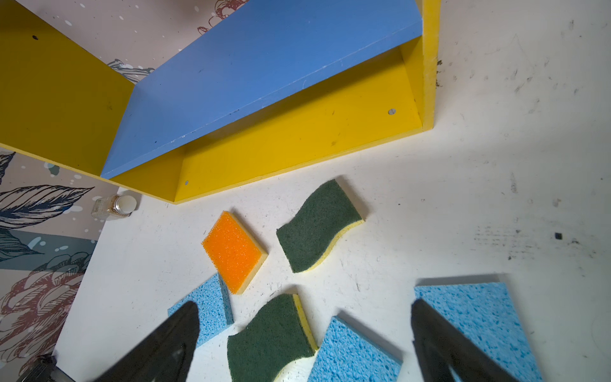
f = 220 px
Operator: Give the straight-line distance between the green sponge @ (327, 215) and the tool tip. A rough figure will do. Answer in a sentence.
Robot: The straight-line distance between the gripper tips and the green sponge @ (327, 215) is 19cm.
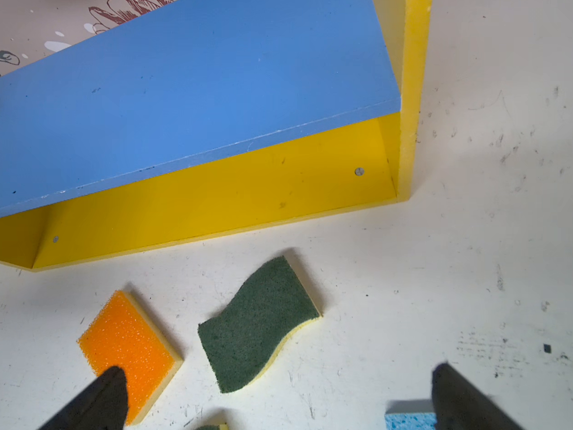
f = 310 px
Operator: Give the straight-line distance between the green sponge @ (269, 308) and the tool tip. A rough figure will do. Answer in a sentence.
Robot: The straight-line distance between the gripper tips and the green sponge @ (269, 308) is 20cm.
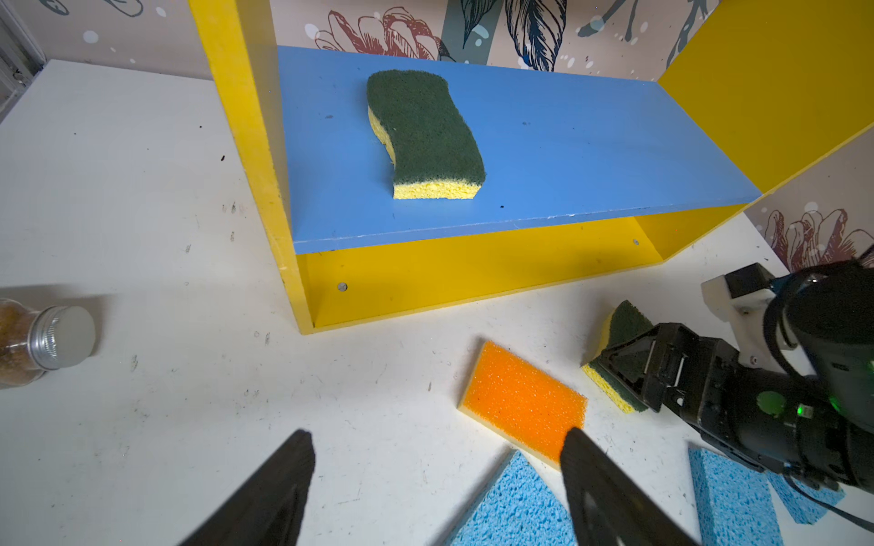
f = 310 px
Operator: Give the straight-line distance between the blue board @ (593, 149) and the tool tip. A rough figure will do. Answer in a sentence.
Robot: The straight-line distance between the gripper tips and the blue board @ (593, 149) is 31cm.
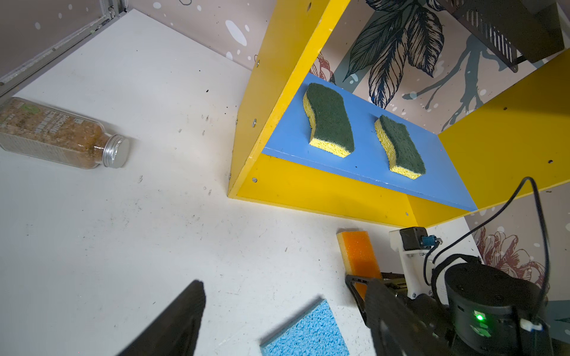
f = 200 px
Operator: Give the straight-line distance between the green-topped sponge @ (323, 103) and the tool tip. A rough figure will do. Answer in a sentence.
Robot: The straight-line distance between the gripper tips and the green-topped sponge @ (323, 103) is 27cm.
